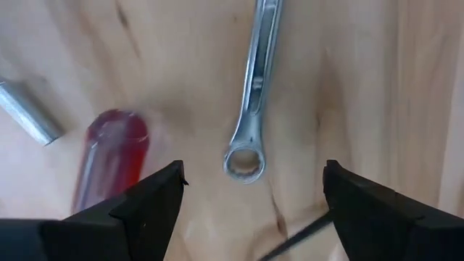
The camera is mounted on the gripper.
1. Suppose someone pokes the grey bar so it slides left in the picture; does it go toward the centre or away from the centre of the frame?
away from the centre
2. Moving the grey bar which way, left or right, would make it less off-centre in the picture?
right
